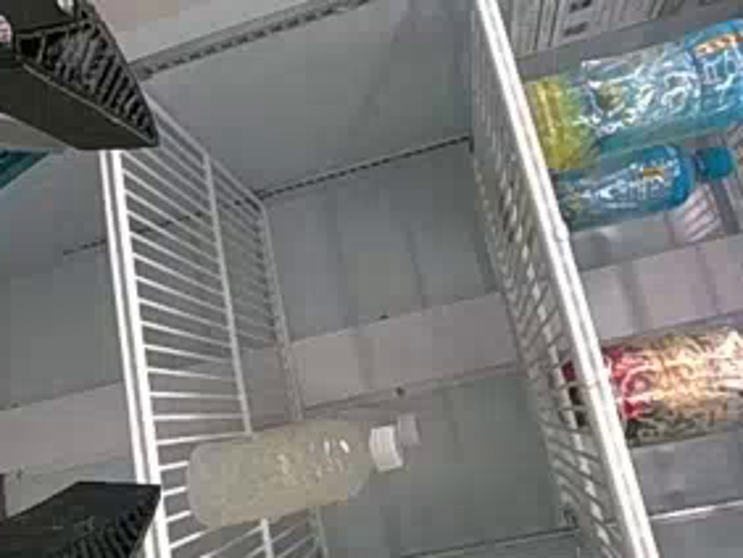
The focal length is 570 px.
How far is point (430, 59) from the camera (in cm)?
52.9
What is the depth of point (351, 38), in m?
0.476
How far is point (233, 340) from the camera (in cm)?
54.5
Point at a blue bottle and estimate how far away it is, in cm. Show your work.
Position in the image: (660, 96)
Edge pixels: (679, 41), (705, 131)
Span in pixels = √((705 − 679)² + (131 − 41)²) = 94 px
Actual span ≈ 6.0 cm
Distance from the camera = focal length × actual span / span in pixels = 570 × 6.0 / 94 = 36.4 cm
